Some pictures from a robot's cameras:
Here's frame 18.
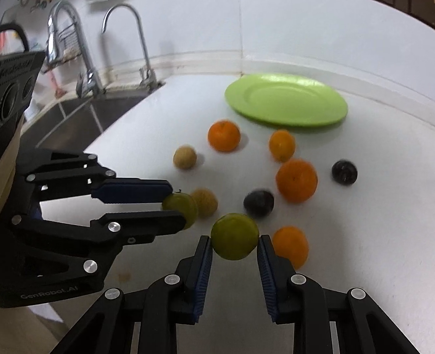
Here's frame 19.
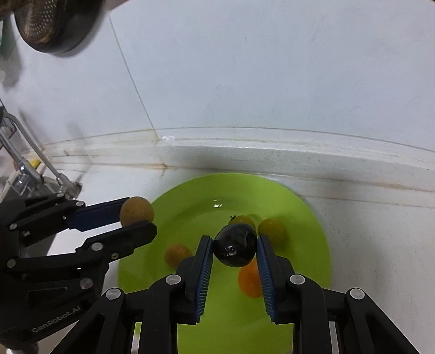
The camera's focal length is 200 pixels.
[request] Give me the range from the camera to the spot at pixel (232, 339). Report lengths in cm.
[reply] It's roughly 13.2 centimeters from the lens.
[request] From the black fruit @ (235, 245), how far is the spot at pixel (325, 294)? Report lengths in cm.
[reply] ~5.7 centimeters
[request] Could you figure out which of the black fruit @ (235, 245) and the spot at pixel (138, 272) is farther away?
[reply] Probably the spot at pixel (138, 272).
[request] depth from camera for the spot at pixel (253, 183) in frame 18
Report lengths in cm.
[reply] 21.2 centimeters or so.
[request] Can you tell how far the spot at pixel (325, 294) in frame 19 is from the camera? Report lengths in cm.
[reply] Roughly 6.3 centimeters from the viewpoint.
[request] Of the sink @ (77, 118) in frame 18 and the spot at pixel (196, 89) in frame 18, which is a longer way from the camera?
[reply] Farther: the sink @ (77, 118) in frame 18
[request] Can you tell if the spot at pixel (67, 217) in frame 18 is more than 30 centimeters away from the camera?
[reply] no
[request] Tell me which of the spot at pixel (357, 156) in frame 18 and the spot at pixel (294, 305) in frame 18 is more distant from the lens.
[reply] The spot at pixel (357, 156) in frame 18, by depth.
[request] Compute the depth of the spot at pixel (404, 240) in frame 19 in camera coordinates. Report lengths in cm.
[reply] It's roughly 14.9 centimeters from the lens.
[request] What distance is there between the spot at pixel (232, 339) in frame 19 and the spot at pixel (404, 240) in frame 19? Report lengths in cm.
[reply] It's about 21.4 centimeters.
